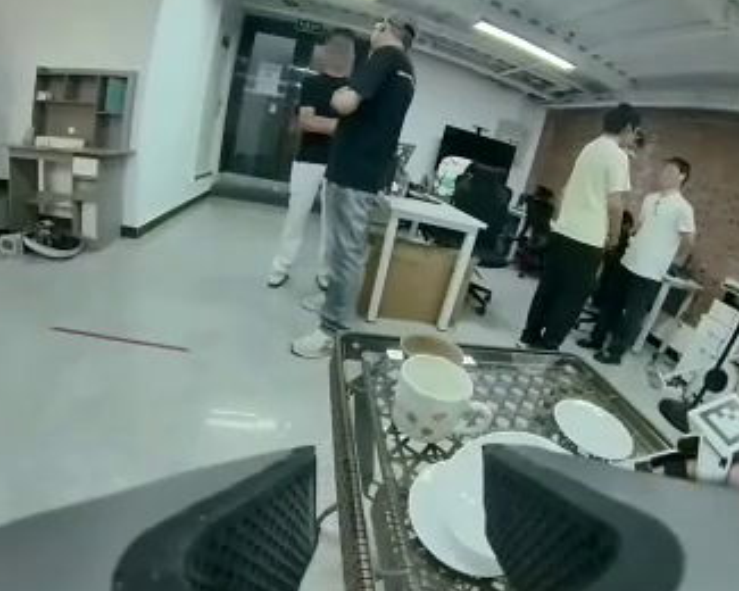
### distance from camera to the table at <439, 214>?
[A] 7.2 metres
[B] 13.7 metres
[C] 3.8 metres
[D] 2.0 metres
D

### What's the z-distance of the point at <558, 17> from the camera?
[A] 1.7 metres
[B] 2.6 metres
B

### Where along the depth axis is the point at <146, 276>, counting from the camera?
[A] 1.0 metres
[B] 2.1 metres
B

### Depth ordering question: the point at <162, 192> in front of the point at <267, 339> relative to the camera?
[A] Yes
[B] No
B

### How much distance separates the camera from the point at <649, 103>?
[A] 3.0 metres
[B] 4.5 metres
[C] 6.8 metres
A

